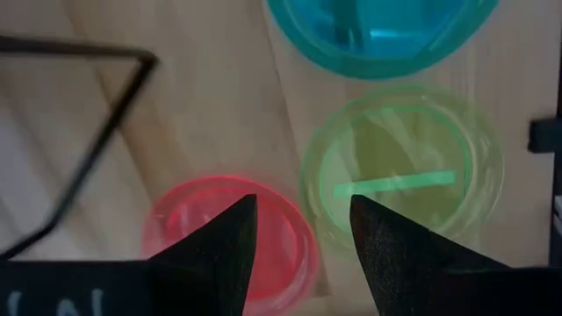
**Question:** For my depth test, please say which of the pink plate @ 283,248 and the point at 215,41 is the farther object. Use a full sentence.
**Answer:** Comparing the pink plate @ 283,248 with the point at 215,41, the object at greater depth is the pink plate @ 283,248.

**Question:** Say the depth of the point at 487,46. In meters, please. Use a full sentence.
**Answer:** The distance from the camera to the point at 487,46 is 0.203 meters.

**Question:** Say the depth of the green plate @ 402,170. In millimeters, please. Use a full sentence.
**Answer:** From the lens, the green plate @ 402,170 is about 236 millimeters away.

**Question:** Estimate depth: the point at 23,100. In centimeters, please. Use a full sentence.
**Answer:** The camera sees the point at 23,100 at a depth of 22.6 centimeters.

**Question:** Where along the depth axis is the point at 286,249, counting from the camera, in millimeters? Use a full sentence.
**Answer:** The distance from the camera to the point at 286,249 is 263 millimeters.

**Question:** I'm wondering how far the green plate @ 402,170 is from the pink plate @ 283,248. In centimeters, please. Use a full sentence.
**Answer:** Measured in 3D, the distance from the pink plate @ 283,248 to the green plate @ 402,170 is 12.6 centimeters.

